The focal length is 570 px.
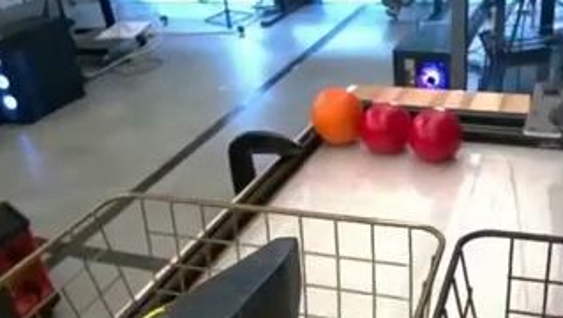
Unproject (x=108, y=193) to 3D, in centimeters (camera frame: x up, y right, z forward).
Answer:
(-14.3, -69.6, 250.2)

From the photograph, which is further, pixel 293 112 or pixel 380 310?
pixel 293 112

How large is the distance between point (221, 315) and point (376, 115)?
702 mm

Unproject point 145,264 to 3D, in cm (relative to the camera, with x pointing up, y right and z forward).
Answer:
(-35.2, -44.3, 200.9)

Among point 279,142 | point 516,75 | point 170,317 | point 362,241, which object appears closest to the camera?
point 170,317

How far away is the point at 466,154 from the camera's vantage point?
28.88 inches

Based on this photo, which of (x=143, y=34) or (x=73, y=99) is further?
(x=143, y=34)

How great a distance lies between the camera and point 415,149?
2.384ft

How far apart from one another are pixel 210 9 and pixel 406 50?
2.870 meters

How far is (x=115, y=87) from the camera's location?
12.173 feet

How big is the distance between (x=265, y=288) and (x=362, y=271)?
19.27 inches

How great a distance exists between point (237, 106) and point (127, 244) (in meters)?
1.204

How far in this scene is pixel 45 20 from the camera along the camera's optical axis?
3.390 m

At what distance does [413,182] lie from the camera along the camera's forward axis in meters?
0.689

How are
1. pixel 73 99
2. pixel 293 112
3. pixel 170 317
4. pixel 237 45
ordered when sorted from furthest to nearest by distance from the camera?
pixel 237 45, pixel 73 99, pixel 293 112, pixel 170 317

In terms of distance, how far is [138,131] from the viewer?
303.6 centimetres

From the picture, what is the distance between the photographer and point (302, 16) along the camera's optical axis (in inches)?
184.44

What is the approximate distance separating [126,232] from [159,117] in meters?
1.064

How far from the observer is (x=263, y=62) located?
3790 mm

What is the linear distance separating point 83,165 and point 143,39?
1794 mm

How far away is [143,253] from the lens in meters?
2.086

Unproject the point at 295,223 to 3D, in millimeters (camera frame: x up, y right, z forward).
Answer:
(-73, 18, 651)

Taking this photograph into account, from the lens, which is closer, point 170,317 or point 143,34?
point 170,317
